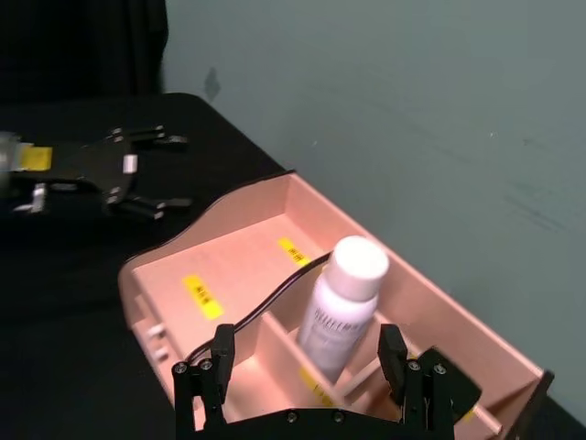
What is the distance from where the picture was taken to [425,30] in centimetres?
39.2

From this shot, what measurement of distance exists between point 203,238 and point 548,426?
0.39 meters

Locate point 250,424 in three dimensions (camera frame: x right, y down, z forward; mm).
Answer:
(-12, 59, 103)

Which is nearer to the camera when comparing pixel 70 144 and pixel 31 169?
pixel 31 169

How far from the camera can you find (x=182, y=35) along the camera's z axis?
2.726 feet

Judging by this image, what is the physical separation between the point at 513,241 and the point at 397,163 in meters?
0.16

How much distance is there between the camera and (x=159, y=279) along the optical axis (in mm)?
312

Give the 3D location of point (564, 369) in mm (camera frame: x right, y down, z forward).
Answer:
(290, 159, 379)

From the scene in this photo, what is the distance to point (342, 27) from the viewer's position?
47.6 centimetres

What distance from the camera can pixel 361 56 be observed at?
0.47 metres

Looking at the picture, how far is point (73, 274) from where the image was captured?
0.40 m

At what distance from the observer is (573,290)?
0.35m

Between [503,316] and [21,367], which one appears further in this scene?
[503,316]

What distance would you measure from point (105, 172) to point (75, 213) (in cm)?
18.7

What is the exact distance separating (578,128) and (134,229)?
49.1 centimetres

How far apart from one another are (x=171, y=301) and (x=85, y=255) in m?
0.19

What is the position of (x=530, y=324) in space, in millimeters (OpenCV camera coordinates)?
(264, 114, 393)

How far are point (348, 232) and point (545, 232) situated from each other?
20.0cm

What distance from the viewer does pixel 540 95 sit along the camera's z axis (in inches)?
12.84

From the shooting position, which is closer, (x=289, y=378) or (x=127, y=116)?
(x=289, y=378)

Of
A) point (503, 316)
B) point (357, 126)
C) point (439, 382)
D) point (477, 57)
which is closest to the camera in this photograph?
point (439, 382)

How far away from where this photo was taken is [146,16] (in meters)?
0.83

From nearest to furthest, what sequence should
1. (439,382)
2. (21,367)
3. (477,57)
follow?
(439,382)
(21,367)
(477,57)
